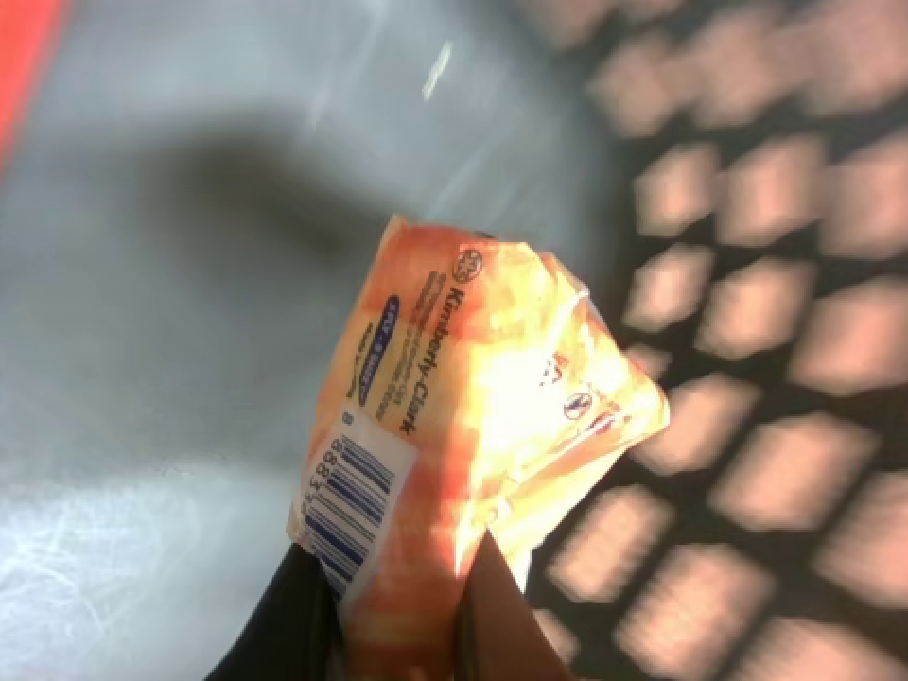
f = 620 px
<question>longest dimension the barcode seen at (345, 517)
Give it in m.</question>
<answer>Approx. 0.015 m.</answer>
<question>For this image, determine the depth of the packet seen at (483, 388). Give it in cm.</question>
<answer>Approx. 6.8 cm.</answer>
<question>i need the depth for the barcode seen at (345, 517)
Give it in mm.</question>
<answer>Approx. 72 mm.</answer>
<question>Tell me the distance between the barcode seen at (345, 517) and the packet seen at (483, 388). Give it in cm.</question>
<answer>Approx. 2.2 cm.</answer>
